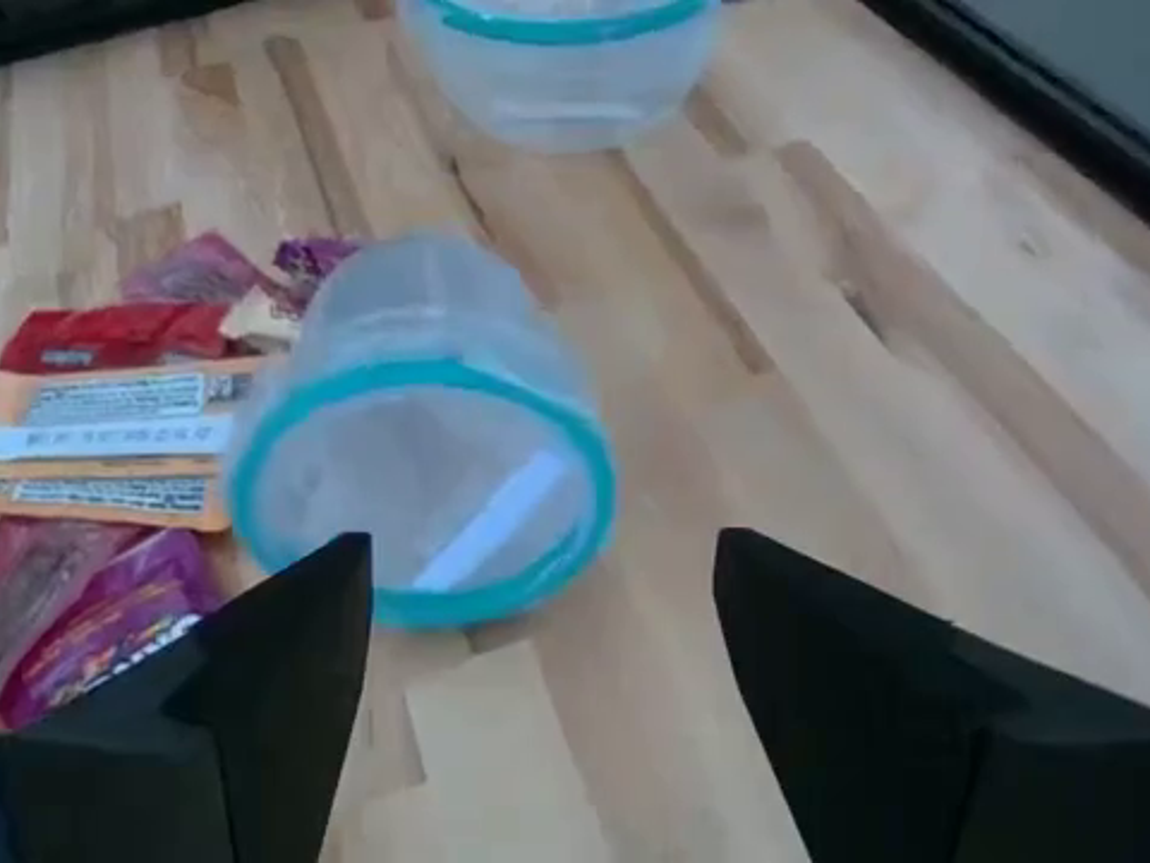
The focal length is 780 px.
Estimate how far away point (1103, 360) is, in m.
0.30
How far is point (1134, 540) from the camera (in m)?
0.26
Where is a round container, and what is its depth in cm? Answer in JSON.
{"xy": [569, 80], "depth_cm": 35.4}
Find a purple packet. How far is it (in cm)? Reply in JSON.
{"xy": [154, 590], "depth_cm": 26.8}
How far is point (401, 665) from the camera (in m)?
0.26
